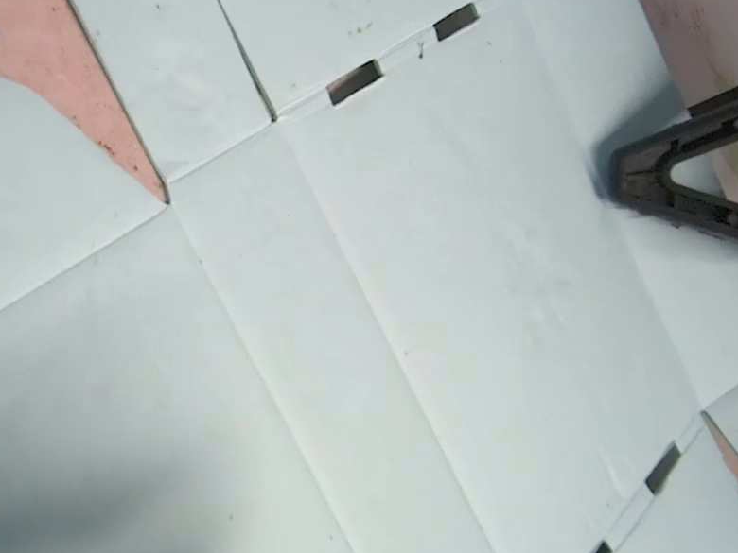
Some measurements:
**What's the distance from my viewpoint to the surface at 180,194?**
It's roughly 0.131 metres from the lens.

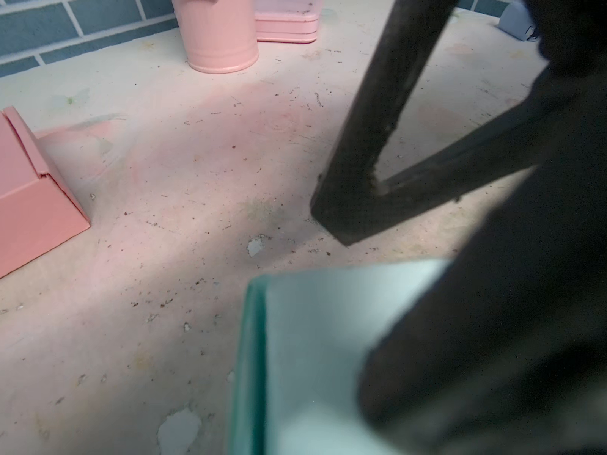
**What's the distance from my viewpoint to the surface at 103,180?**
It's roughly 0.202 metres from the lens.

